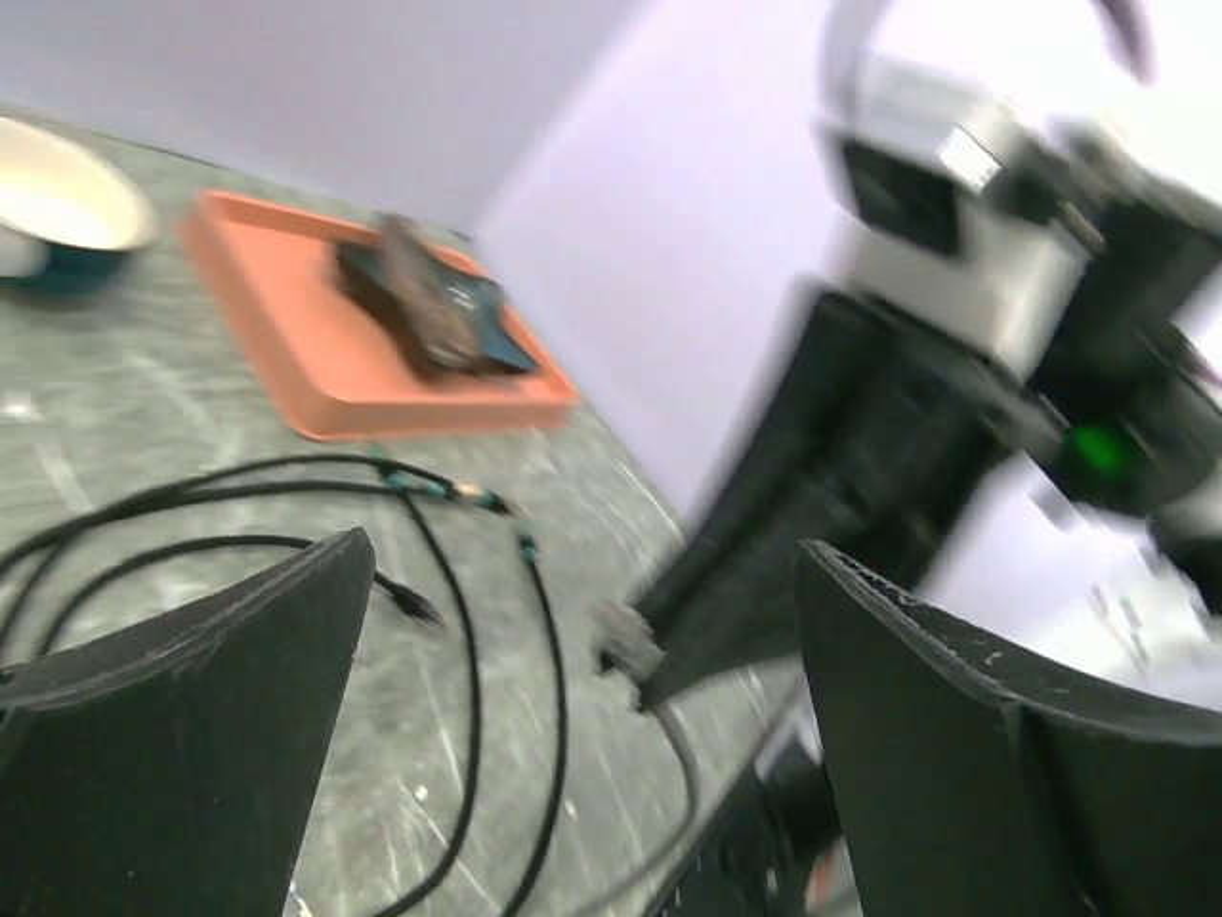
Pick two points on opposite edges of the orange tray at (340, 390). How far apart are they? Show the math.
Physical size ≈ 30.7 cm
Opposite edges: (183, 246), (509, 429)
Size in the image = √((509 − 183)² + (429 − 246)²) = 374 px
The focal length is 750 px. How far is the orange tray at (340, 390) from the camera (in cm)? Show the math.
Distance = focal length × physical size ÷ size in the image = 750 × 30.7 ÷ 374 = 61.6 cm
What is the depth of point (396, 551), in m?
0.514
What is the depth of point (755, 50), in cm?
82.2
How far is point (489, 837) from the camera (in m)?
0.414
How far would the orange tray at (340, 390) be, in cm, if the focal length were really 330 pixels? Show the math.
Distance = focal length × physical size ÷ size in the image = 330 × 30.7 ÷ 374 = 27.1 cm
